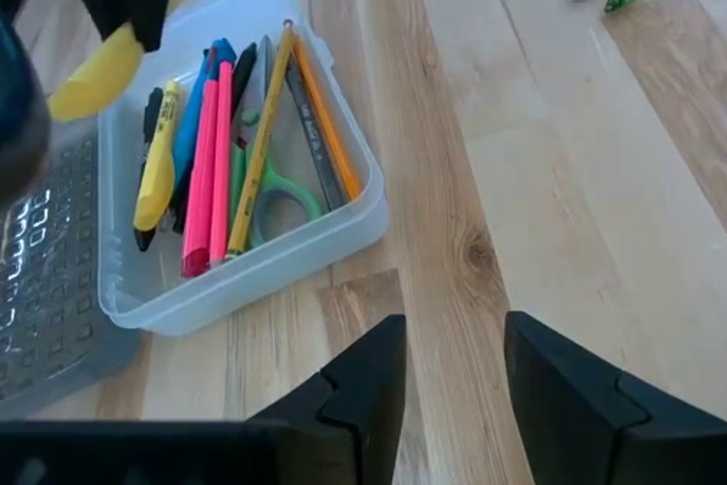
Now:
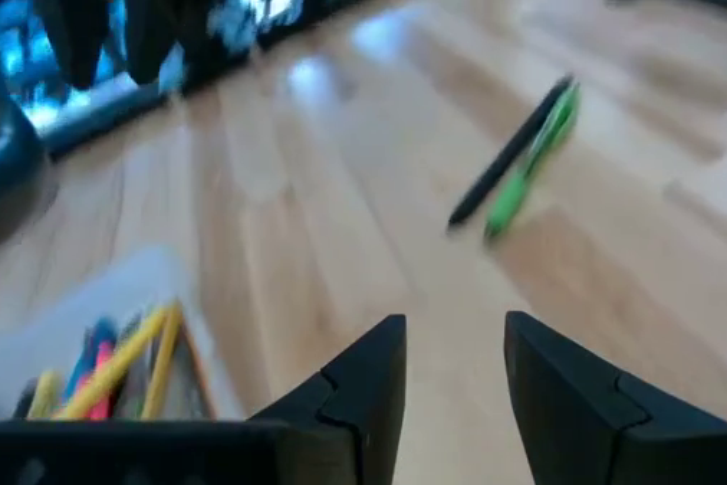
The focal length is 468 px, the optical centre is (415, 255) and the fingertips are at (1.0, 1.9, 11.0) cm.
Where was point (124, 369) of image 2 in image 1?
[244, 81]
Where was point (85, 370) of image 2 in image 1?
[206, 79]
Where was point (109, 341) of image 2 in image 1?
[230, 63]
